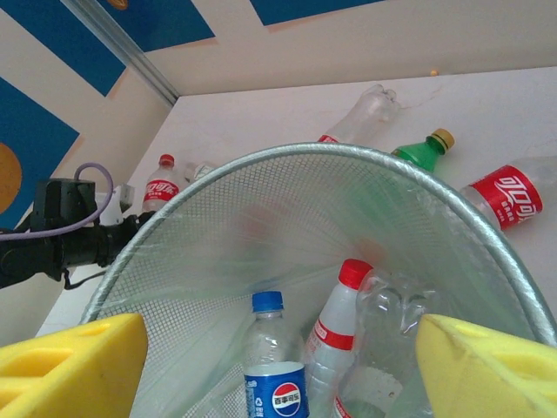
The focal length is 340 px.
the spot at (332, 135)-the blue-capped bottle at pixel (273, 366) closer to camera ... the blue-capped bottle at pixel (273, 366)
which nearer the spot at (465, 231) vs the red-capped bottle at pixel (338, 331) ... the spot at (465, 231)
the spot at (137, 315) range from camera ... 91 millimetres
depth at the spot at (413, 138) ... 509 millimetres
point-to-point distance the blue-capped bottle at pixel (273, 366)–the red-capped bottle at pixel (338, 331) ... 65 millimetres
